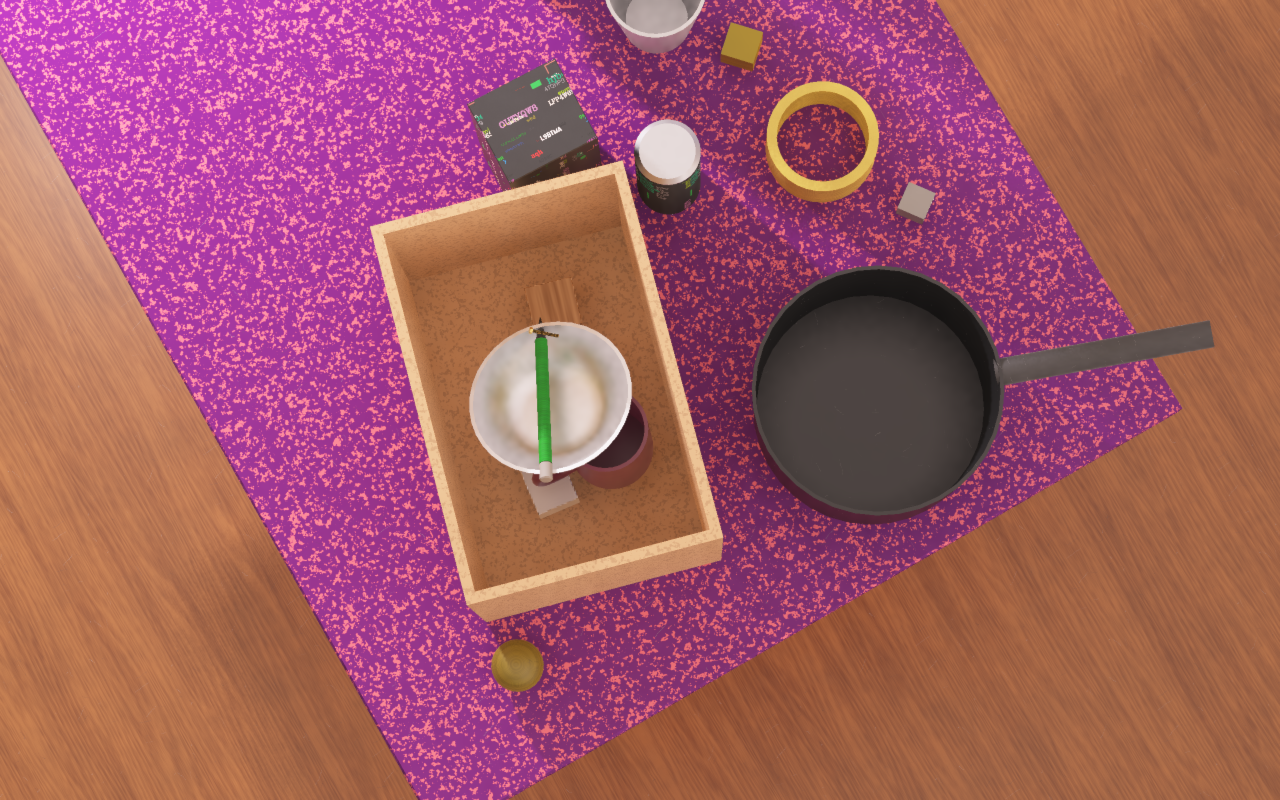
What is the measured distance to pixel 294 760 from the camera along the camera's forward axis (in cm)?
329.9

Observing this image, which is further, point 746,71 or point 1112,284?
point 1112,284

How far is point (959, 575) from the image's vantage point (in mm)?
3311

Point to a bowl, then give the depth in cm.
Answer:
[574, 397], 247.6 cm

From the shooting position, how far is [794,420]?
257.5 cm

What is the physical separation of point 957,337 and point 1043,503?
2.539 feet

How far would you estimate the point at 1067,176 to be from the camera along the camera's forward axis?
3365mm

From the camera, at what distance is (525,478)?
253.8cm

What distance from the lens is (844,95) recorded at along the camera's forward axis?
2.56 metres

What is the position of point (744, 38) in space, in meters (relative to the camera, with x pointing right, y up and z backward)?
(0.087, 0.301, -2.593)

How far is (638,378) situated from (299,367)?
11.14 inches

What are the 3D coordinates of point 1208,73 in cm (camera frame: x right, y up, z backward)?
(61.7, 35.4, -337.6)

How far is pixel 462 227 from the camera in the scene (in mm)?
2435

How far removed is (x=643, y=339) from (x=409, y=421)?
206 mm

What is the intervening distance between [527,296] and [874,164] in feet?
1.03

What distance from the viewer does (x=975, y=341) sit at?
2.53m

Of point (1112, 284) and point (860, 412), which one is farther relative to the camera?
point (1112, 284)

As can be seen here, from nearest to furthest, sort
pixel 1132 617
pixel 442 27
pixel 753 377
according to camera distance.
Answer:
pixel 753 377, pixel 442 27, pixel 1132 617
